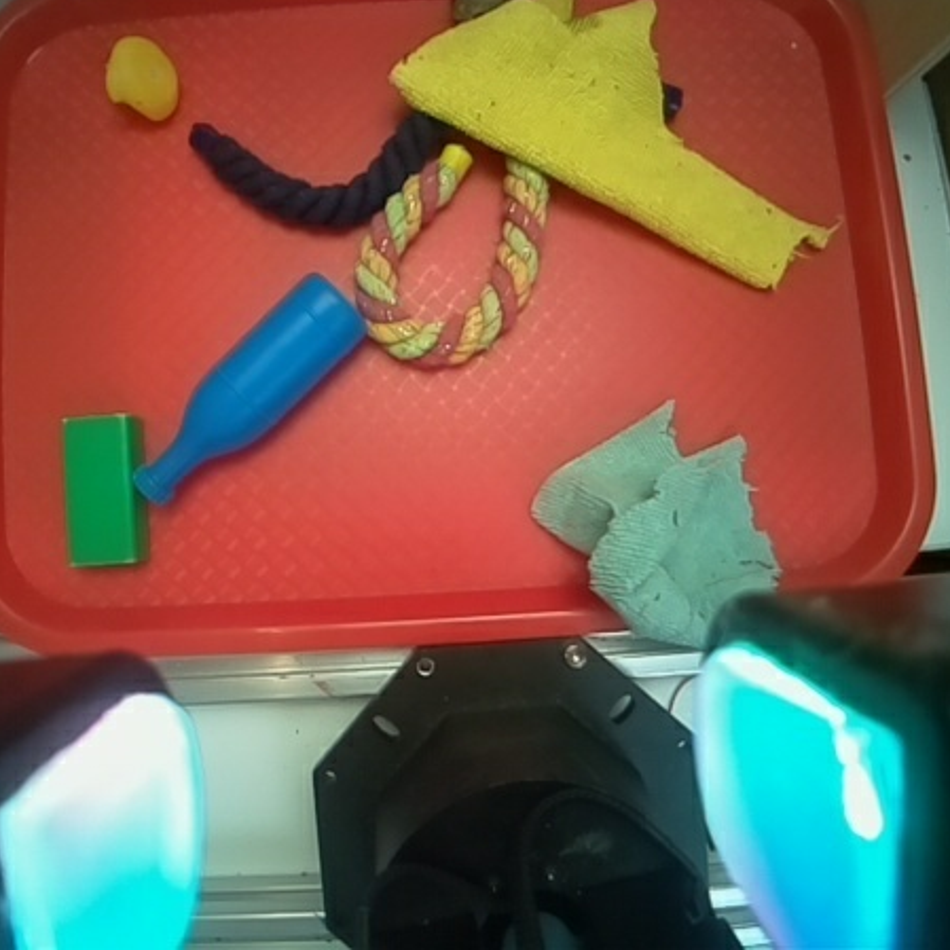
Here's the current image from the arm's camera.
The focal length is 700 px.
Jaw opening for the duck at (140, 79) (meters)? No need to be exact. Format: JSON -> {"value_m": 0.03}
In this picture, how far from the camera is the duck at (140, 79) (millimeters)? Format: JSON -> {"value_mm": 285}
